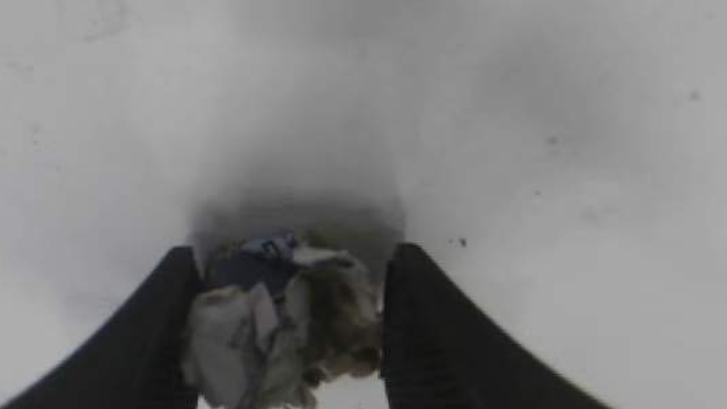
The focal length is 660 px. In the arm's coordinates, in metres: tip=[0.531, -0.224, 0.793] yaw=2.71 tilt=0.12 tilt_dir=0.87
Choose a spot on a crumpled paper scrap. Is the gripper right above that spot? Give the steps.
Crumpled paper scrap: pixel (274, 335)
Spot straight below the gripper: (290, 265)
Offset right in the image ≈ -0.002 m
Offset up in the image ≈ 0.002 m
Image right, in the arm's axes = (cos(yaw), sin(yaw)) = (cos(2.71), sin(2.71)) = (-0.908, 0.418)
Image up, in the arm's axes = (-sin(yaw), cos(yaw)) = (-0.418, -0.908)
Move = offset right * image right + offset up * image up = -0.002 * (-0.908, 0.418) + 0.002 * (-0.418, -0.908) = (0.001, -0.003) m
New position = tip + move = (0.531, -0.224) + (0.001, -0.003) = (0.532, -0.227) m
Distance to move = sqrt(0.001^2 + (-0.003)^2) = 0.003 m
Lined up (within 0.02 m)? 0.003 < 0.02, so yes
